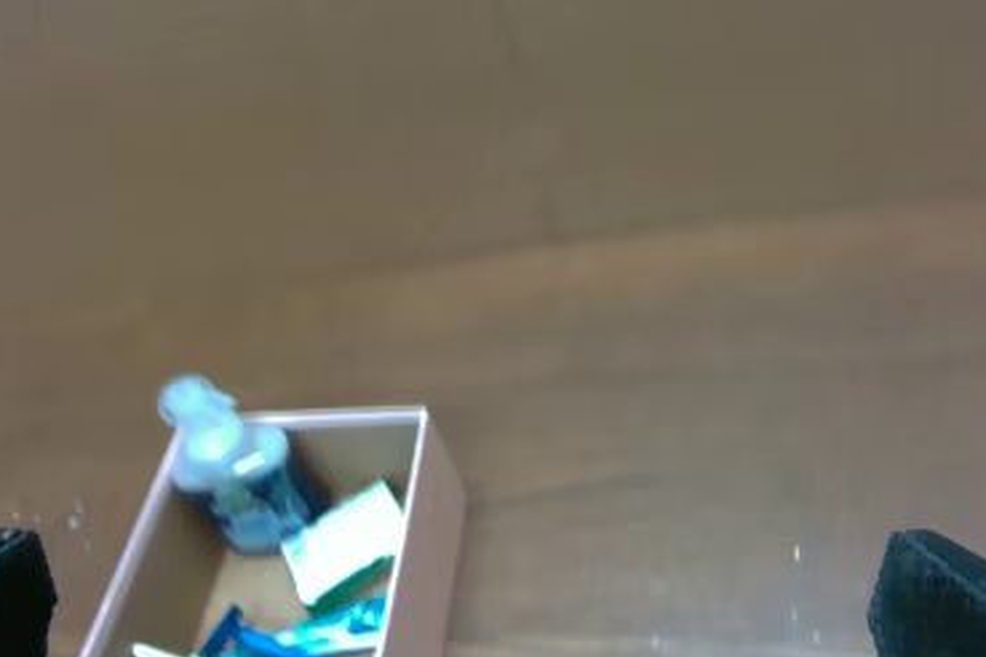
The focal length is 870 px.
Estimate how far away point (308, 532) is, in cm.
61.6
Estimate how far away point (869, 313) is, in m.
0.658
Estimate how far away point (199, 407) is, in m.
0.547
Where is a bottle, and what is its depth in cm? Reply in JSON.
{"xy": [239, 476], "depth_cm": 57.2}
